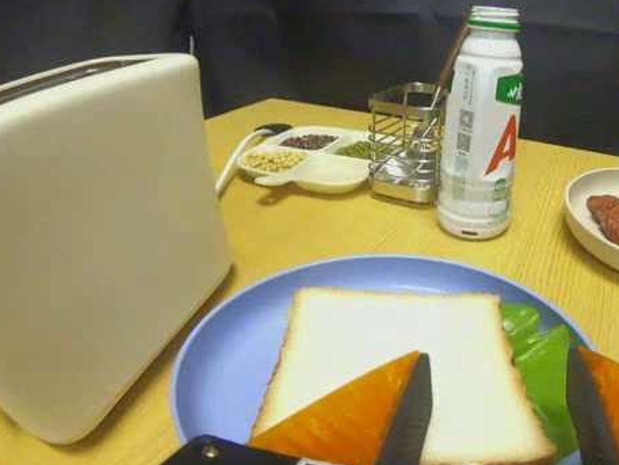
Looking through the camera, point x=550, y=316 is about 228 mm away.
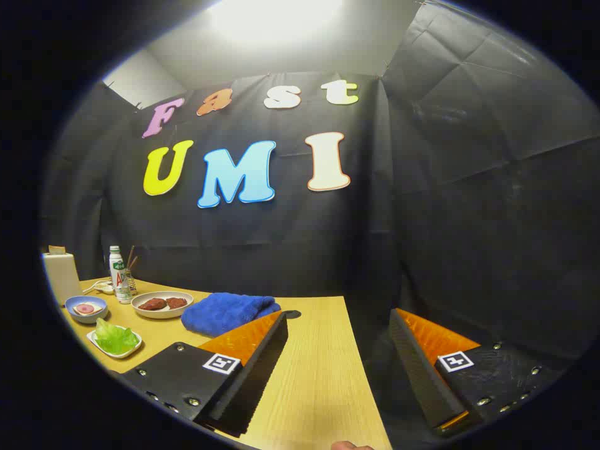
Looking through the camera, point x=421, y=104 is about 431 mm away.
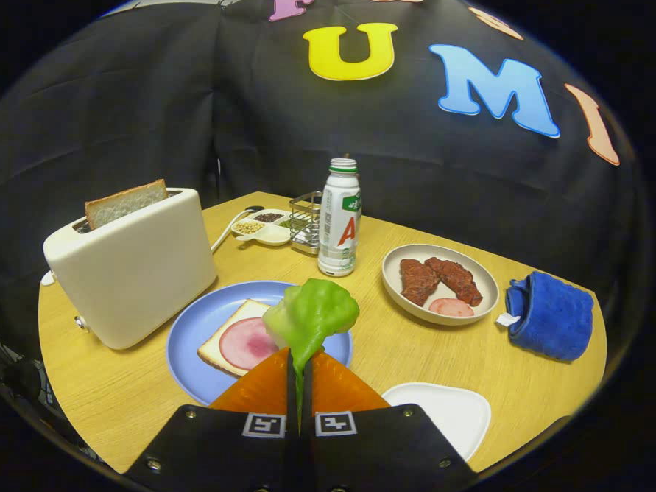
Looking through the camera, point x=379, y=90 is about 530 mm away.
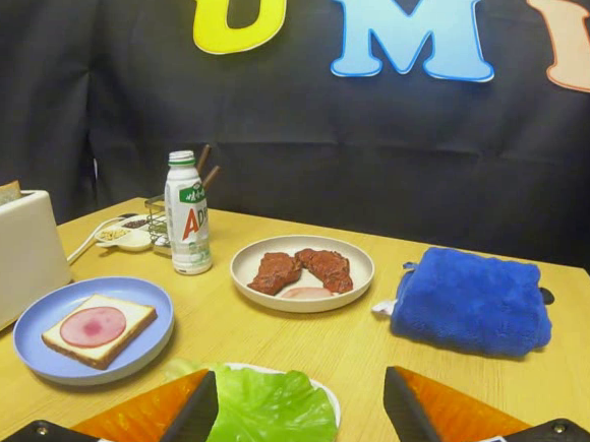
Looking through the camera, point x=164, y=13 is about 668 mm away.
